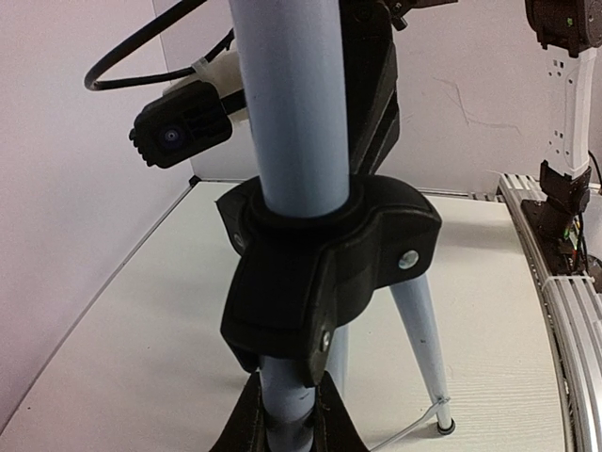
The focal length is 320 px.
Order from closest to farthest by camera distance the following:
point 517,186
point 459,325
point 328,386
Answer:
point 328,386, point 459,325, point 517,186

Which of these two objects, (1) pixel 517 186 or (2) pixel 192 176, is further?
(2) pixel 192 176

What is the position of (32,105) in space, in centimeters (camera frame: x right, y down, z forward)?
(-38.2, -16.9, 34.1)

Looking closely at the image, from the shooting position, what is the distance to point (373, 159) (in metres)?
0.13

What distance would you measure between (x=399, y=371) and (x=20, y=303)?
534 millimetres

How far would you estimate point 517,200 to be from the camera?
1.764ft

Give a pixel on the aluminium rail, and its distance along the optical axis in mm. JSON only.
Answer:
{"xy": [564, 301], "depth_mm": 339}

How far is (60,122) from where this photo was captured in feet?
1.31

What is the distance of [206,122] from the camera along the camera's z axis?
168 mm

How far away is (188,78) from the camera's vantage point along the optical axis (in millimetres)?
159

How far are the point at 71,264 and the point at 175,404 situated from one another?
0.30 m

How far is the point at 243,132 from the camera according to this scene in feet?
2.27

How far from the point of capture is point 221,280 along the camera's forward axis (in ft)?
1.62

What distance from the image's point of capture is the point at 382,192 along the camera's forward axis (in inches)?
3.09

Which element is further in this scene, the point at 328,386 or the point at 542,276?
the point at 542,276

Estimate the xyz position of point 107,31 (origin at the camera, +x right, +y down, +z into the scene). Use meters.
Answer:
(-0.337, -0.346, 0.447)

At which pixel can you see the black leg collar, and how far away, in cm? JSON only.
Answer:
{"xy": [320, 273], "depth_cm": 6.1}

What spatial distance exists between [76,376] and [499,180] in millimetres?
874

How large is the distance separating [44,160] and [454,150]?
75.2cm

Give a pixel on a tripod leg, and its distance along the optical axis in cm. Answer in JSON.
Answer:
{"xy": [423, 348], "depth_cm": 12.6}
